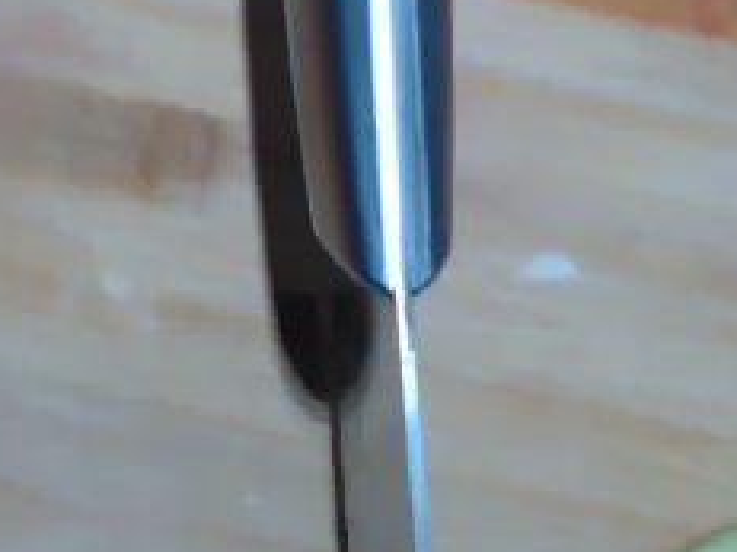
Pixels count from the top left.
The real-world distance between point (480, 343) and point (515, 218) is approximately 1.0 inches.
The range from the camera to point (164, 272) is 10.5 inches.
Taking depth into account, point (20, 323) and point (164, 272) are 1.1 inches apart.
Given point (515, 218) and point (435, 196), the farther one from the lens is point (515, 218).
Point (435, 196) lies at a distance from point (237, 151) of about 3.5 inches.
In camera coordinates, point (336, 483) has a depth of 10.4 inches.
Point (20, 323) lies at roughly 10.2 inches from the camera.
Point (237, 151) sits 10.7 inches from the camera.
